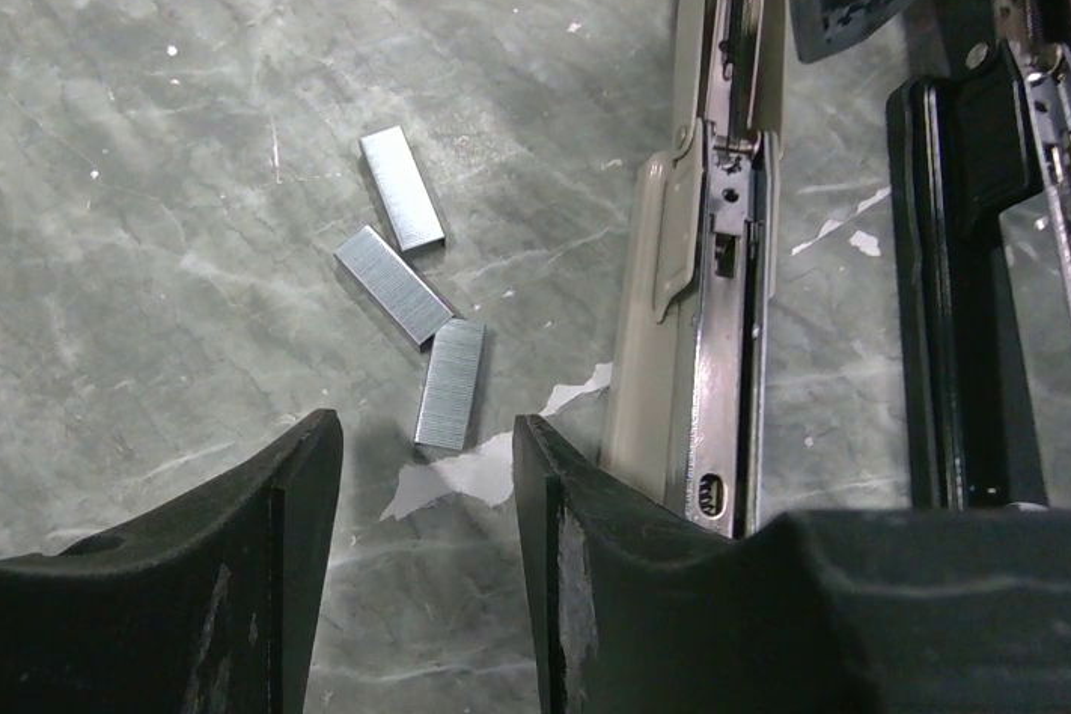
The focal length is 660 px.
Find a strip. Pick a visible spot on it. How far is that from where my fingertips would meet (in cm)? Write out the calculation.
Where the fingertips would meet: pixel (426, 431), depth ≈ 14.9 cm
Strip: pixel (410, 303), depth ≈ 16.8 cm
Ahead = object depth - fingertip depth = 16.8 - 14.9 = 1.9 cm
Right of the fingertips ≈ -0.5 cm
Down from the fingertips ≈ -3.0 cm
Distance = sqrt(ahead^2 + right^2 + down^2) = sqrt(1.9^2 + (-0.5)^2 + (-3.0)^2) = 3.6 cm
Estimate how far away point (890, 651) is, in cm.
3.0
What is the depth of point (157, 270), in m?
0.176
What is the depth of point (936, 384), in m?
0.164
